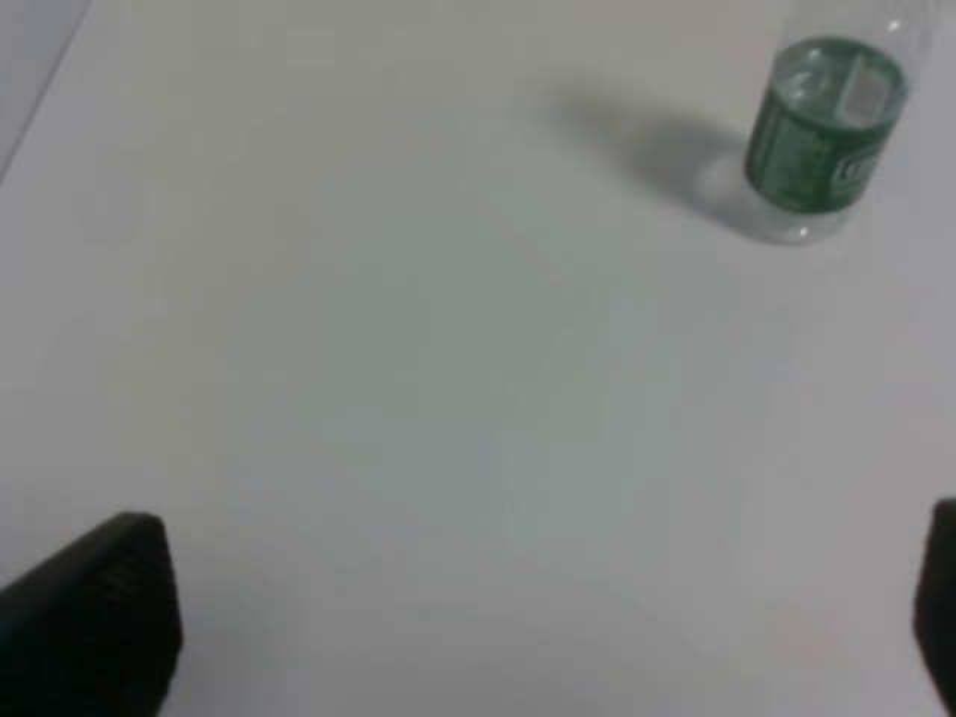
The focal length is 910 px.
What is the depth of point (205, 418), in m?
0.431
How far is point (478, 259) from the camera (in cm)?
49.6
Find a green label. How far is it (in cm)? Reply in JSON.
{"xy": [817, 142], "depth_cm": 40.3}
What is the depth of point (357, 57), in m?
0.601
